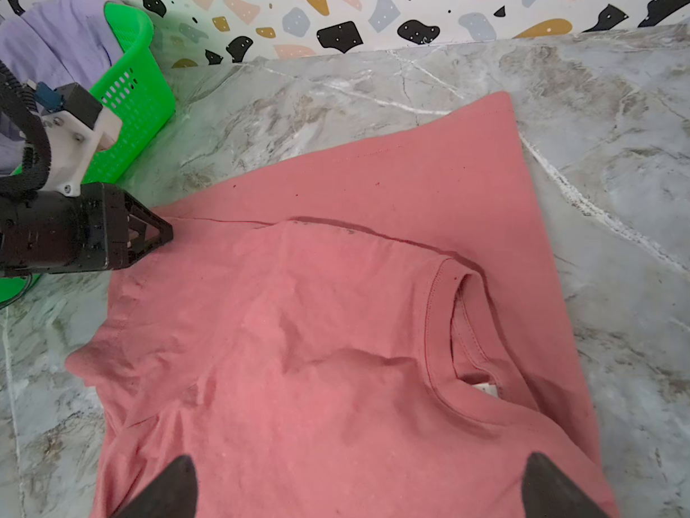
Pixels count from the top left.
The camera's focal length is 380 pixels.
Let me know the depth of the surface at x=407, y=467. 22.7 centimetres
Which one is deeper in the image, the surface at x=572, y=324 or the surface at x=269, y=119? The surface at x=269, y=119
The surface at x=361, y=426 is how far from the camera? 26.1 centimetres
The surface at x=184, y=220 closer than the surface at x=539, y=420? No
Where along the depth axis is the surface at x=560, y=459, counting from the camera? 18.8 centimetres
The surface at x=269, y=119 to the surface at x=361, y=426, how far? 33.9 centimetres
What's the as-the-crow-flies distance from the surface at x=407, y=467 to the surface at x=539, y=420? 8.0 centimetres
